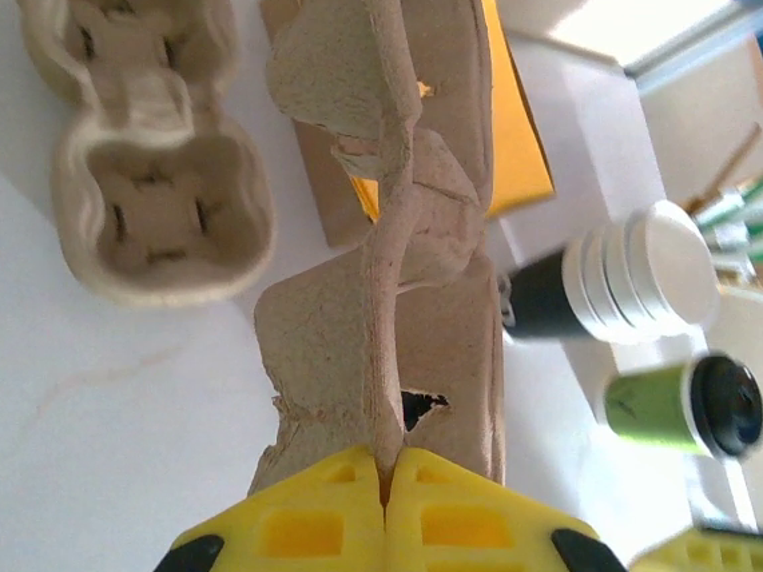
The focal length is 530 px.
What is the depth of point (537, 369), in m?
0.484
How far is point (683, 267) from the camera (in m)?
0.355
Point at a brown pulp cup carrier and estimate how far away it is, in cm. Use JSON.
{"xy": [162, 201], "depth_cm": 29.9}
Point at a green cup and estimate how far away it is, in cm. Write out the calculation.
Location: (700, 408)
Opposite edges: (684, 364), (684, 451)
Apparent size = 451 - 364 = 87 px
Real size ≈ 7.2 cm
Distance = focal length × real size / apparent size = 530 × 7.2 / 87 = 43.9 cm
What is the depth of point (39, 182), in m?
0.296
